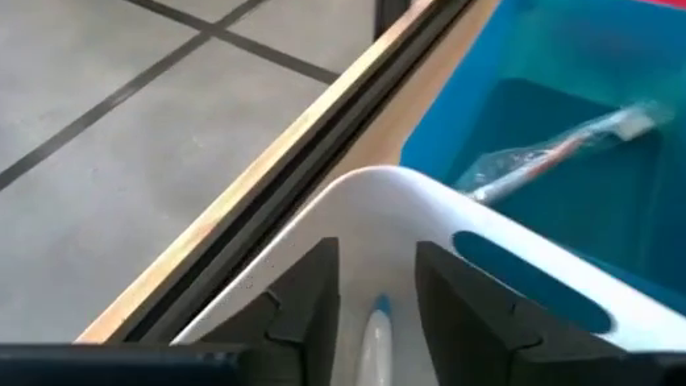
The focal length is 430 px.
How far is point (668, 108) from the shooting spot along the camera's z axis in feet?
0.87

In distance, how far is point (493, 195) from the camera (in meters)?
0.24

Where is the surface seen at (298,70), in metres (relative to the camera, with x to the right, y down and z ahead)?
(-0.182, -0.495, 1.721)

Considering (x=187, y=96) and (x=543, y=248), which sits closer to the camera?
(x=543, y=248)

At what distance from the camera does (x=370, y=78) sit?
0.29m

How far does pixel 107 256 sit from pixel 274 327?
4.408ft

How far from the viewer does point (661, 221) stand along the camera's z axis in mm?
233

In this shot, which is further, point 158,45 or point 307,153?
point 158,45

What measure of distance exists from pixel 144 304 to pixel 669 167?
0.975 feet

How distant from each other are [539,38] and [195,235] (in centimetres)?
24.8

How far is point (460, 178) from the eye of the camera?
0.26m

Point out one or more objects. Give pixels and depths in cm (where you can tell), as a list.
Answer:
- toothbrush [375, 355]
- blue bin [601, 202]: 24.6 cm

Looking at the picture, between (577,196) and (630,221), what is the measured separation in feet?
0.10

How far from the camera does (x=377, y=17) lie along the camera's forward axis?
14.63 inches

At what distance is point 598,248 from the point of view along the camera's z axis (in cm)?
23.2

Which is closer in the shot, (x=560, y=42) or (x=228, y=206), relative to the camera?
(x=228, y=206)

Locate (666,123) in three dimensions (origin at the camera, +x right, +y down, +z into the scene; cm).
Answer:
(20.2, -4.4, 26.5)

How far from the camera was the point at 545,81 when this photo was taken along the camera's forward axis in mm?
296
